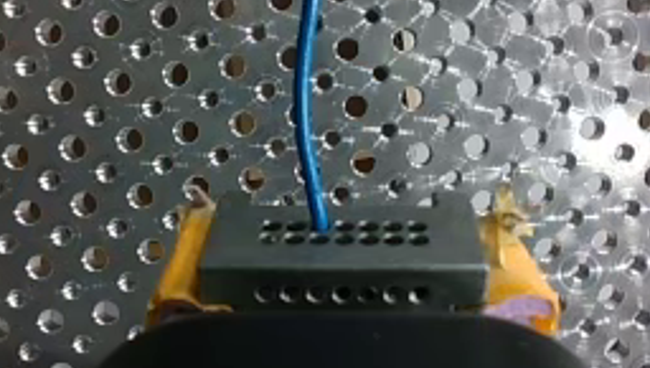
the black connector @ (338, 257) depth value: 0.11 metres
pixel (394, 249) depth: 0.11 metres
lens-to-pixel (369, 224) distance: 0.12 metres
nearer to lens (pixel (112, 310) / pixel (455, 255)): Pixel (455, 255)
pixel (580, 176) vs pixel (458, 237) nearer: Pixel (458, 237)
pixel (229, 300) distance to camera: 0.11 metres
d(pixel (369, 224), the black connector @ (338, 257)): 0.01 metres
